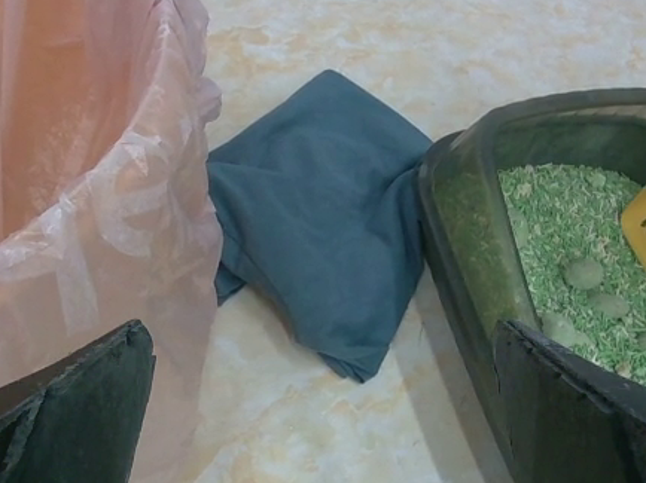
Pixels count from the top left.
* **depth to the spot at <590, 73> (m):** 0.618
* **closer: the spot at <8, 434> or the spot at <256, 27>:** spot at <8, 434>
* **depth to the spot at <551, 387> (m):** 0.109
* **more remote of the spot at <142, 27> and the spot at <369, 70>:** spot at <369, 70>
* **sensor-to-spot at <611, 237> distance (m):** 0.459
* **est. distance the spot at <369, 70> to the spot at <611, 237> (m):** 0.269
